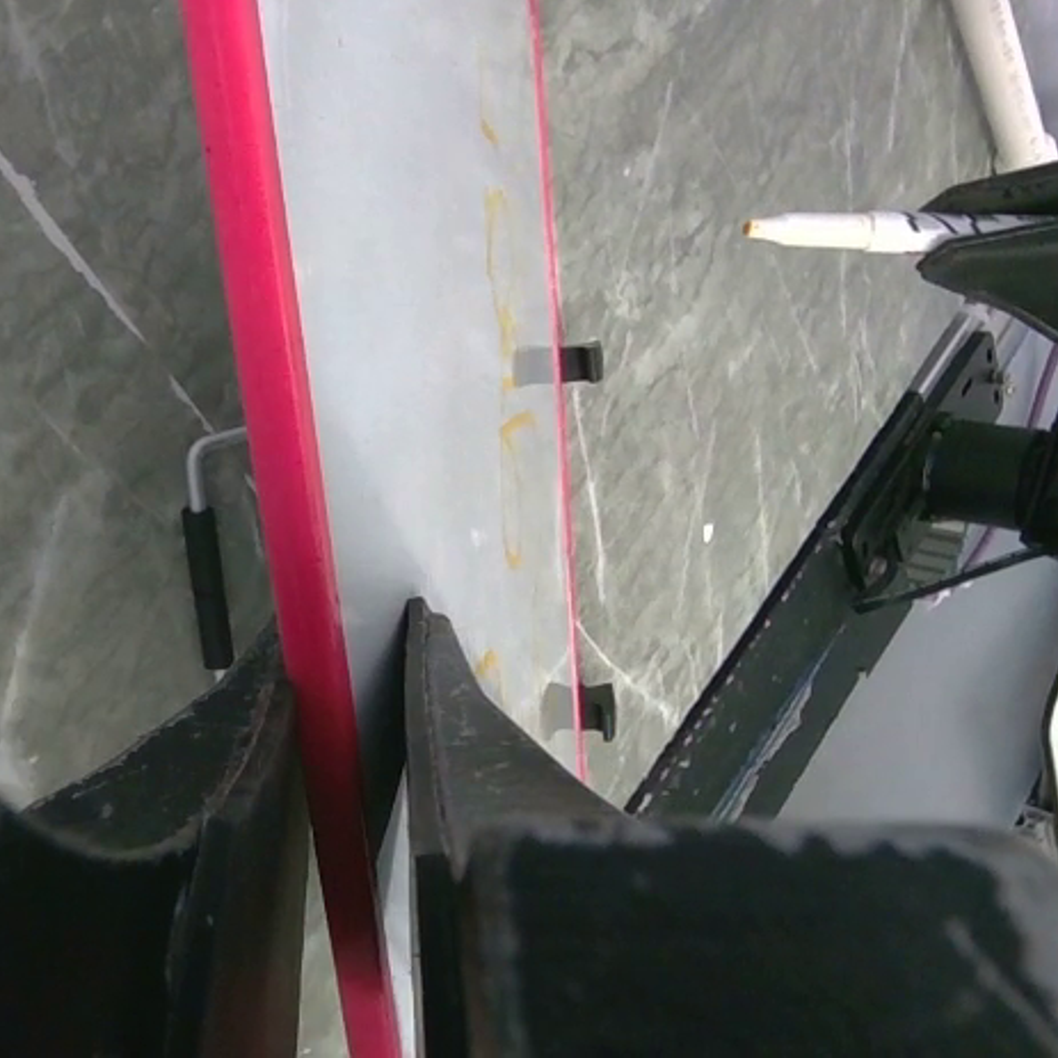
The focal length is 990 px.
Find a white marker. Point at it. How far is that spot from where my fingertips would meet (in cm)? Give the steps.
Where the fingertips would meet: pixel (368, 632), depth ≈ 14.9 cm
White marker: pixel (885, 234), depth ≈ 23.9 cm
Forward = object depth - fingertip depth = 23.9 - 14.9 = 9.0 cm
Right of the fingertips ≈ 12.2 cm
Down from the fingertips ≈ -8.6 cm
Straight-line distance = √(forward² + right² + down²) = √(9.0² + 12.2² + (-8.6)²) = 17.4 cm
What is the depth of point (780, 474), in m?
0.53
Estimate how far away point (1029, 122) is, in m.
0.60
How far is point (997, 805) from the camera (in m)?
0.83
